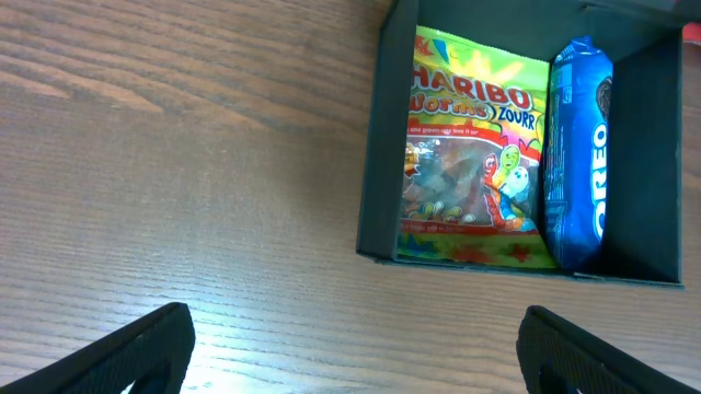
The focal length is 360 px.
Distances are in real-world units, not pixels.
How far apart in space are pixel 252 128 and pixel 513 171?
0.201 meters

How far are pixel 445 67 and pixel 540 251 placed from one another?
0.522 feet

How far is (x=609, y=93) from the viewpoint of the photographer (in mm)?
272

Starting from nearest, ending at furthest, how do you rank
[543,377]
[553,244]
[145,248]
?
1. [543,377]
2. [145,248]
3. [553,244]

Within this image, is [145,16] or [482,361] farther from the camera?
[482,361]

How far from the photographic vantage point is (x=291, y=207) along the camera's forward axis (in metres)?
0.261

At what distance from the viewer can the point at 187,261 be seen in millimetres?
245

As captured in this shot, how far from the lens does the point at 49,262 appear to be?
9.03 inches

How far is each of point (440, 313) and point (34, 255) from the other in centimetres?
28.4

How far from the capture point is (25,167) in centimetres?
23.1

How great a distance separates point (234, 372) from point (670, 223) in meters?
0.309

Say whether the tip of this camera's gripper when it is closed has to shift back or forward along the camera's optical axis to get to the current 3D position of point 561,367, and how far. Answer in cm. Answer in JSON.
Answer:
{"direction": "back", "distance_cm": 1.9}

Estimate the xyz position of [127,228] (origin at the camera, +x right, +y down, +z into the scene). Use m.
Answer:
(-0.153, 0.021, 0.239)

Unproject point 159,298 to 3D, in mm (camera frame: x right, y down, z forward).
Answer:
(-132, 68, 240)

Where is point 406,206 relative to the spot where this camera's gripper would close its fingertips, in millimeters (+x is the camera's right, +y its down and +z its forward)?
(40, -27, 161)

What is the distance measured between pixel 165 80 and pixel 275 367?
0.218 m

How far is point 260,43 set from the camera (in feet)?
0.875

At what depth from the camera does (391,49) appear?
0.245 meters

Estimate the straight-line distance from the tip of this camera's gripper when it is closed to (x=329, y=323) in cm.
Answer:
17.5

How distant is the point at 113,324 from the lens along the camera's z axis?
0.233 metres

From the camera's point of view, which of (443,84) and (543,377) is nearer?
(543,377)

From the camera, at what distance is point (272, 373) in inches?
9.80

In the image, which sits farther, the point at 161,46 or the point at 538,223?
the point at 538,223

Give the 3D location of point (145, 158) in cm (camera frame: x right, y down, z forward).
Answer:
(-14.4, -2.7, 24.5)

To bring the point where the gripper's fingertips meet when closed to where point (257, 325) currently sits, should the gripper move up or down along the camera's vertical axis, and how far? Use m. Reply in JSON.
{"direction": "down", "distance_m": 0.056}

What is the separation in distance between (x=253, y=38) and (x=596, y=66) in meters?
0.259

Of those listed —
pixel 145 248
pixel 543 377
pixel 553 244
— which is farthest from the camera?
pixel 553 244
